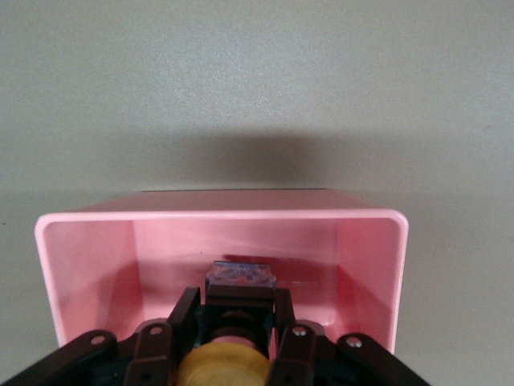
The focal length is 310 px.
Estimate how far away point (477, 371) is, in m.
0.220
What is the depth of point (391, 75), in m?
0.173
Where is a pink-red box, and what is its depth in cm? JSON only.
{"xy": [120, 259], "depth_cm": 17.6}
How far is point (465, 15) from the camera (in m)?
0.166
